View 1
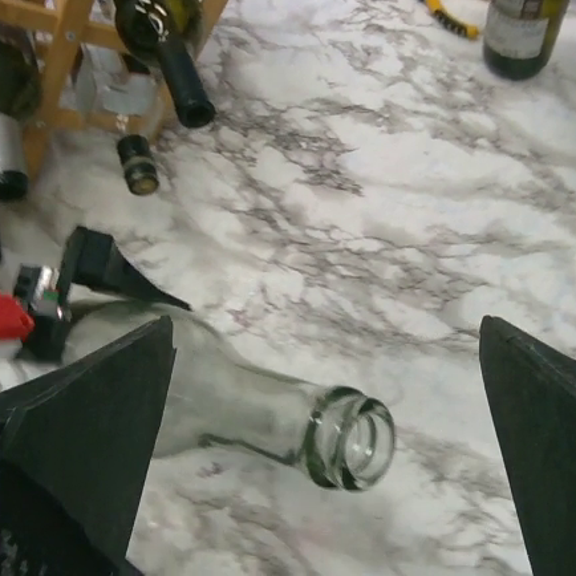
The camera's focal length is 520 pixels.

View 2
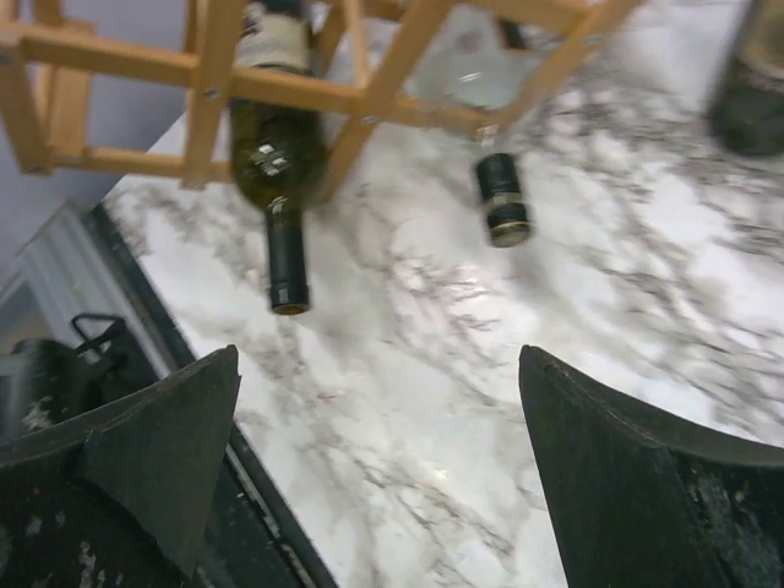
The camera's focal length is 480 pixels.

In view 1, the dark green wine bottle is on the left.
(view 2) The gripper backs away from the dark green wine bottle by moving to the left.
